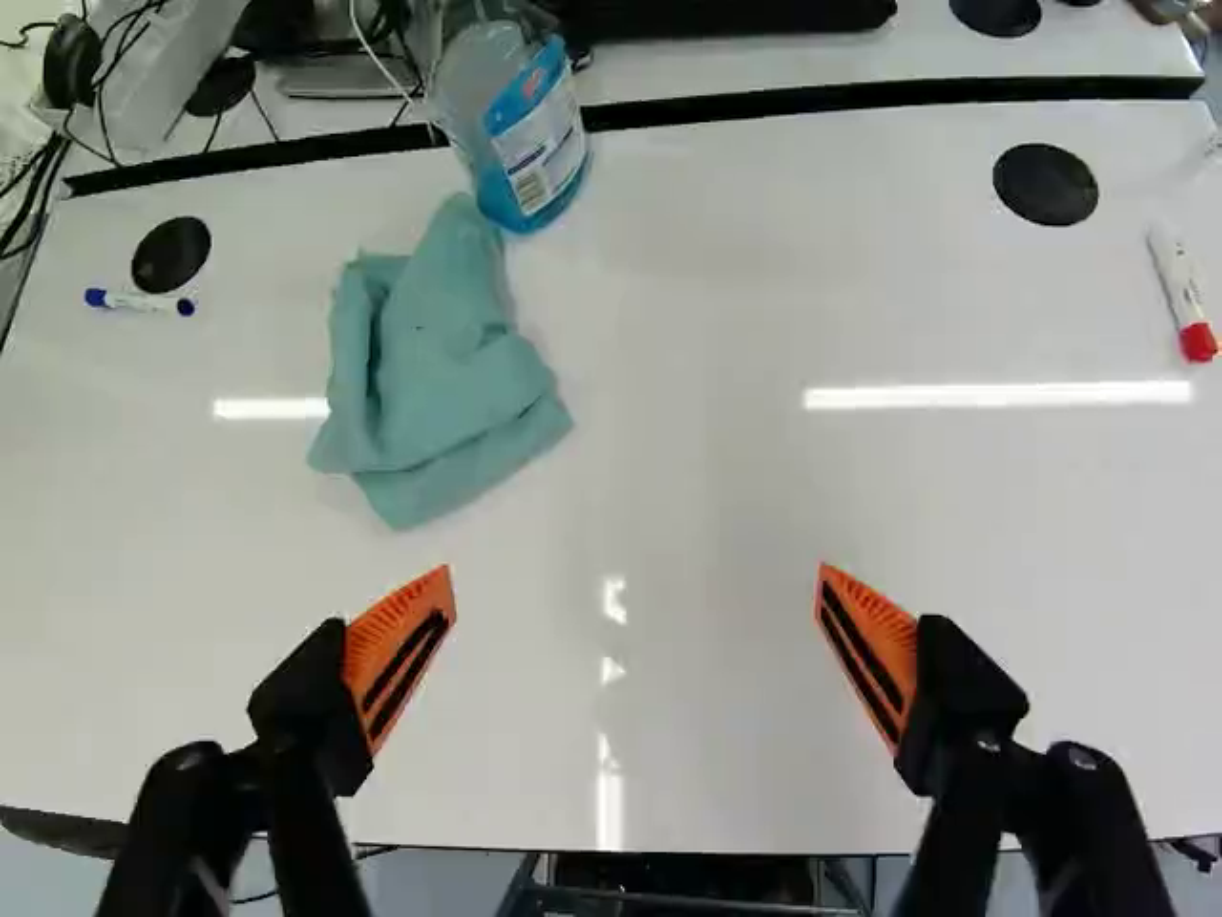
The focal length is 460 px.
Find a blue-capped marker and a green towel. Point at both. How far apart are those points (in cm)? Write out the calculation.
Blue-capped marker: at (146, 306), depth ≈ 42.4 cm
Green towel: at (443, 402), depth ≈ 33.6 cm
Offset across the image ≈ 34.4 cm
Depth offset = 42.4 - 33.6 = 8.8 cm
Straight-line distance = √(offset across the image² + depth offset²) = √(34.4² + 8.8²) = 35.5 cm
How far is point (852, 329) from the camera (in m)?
0.37
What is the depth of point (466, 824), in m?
0.31
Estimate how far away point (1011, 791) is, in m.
0.09
